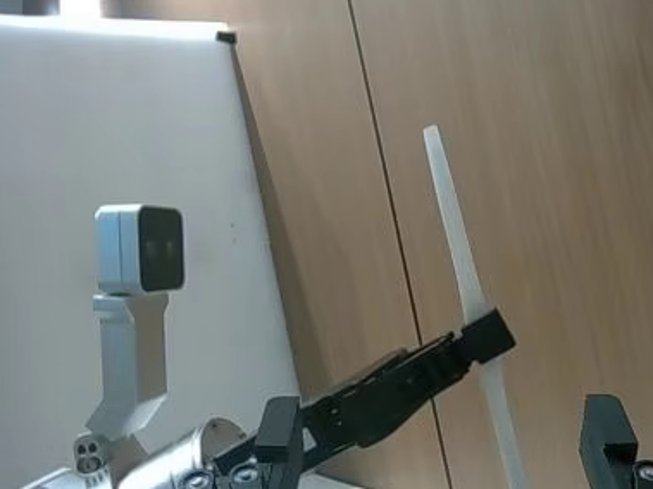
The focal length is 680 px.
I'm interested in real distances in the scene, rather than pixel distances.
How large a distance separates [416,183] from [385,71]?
112mm

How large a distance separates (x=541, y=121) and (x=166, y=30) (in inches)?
25.80

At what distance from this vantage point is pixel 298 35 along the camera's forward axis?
0.81 meters

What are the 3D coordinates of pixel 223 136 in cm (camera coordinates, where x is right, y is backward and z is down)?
(-14.2, -98.2, -15.0)

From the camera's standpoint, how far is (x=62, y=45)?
90.4 centimetres

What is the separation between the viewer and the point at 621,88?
412 millimetres

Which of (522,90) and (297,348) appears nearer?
(522,90)

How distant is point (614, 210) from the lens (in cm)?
42.9

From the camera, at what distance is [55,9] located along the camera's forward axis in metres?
2.51

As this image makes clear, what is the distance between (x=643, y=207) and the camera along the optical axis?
1.341 feet

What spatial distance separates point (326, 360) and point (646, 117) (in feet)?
1.84

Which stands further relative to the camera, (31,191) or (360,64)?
(31,191)

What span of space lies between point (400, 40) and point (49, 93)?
48.7 cm

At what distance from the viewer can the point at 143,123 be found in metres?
0.94

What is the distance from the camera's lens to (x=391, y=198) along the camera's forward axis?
0.68 m

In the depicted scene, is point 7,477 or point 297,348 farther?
point 297,348

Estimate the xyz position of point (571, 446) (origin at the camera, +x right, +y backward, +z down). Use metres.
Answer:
(0.187, -0.498, 0.155)
